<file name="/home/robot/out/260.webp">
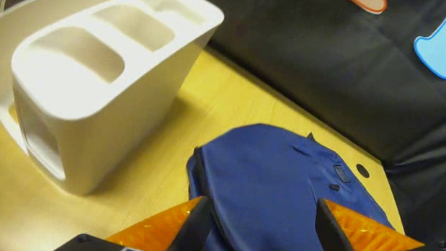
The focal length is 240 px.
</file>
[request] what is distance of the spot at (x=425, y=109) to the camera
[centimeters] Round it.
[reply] It's 46 centimetres away.
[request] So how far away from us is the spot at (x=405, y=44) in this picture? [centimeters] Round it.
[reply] Roughly 39 centimetres.
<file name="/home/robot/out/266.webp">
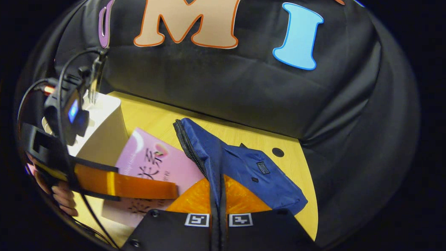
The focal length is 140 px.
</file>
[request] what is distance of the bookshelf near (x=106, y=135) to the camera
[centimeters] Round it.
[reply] Roughly 23 centimetres from the viewpoint.
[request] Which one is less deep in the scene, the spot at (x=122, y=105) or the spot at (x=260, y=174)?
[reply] Going with the spot at (x=260, y=174).
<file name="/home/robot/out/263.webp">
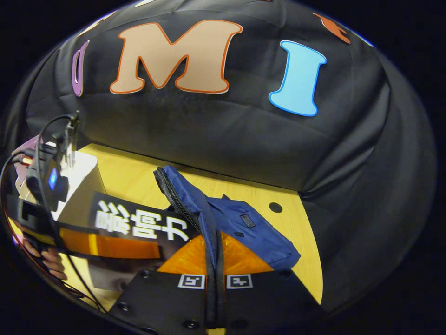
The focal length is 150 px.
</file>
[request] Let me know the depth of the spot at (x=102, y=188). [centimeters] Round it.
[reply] It's 26 centimetres away.
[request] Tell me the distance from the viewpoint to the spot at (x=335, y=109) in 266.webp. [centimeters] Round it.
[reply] Estimated at 43 centimetres.
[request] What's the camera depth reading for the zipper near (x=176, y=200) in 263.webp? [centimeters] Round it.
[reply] 15 centimetres from the camera.
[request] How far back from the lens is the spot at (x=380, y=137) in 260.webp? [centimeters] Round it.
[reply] The spot at (x=380, y=137) in 260.webp sits about 57 centimetres away.
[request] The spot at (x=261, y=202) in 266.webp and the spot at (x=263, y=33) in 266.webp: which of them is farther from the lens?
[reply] The spot at (x=263, y=33) in 266.webp, it's more distant.
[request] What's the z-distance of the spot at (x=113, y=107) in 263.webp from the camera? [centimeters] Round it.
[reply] Depth: 38 centimetres.
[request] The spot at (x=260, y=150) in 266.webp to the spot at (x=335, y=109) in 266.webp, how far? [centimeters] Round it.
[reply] The distance is about 39 centimetres.
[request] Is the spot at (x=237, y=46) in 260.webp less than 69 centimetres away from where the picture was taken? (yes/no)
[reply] yes
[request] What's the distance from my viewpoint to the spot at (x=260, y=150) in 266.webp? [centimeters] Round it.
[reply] 48 centimetres.
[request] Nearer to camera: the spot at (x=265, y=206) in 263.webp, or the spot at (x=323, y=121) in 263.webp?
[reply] The closer one is the spot at (x=323, y=121) in 263.webp.
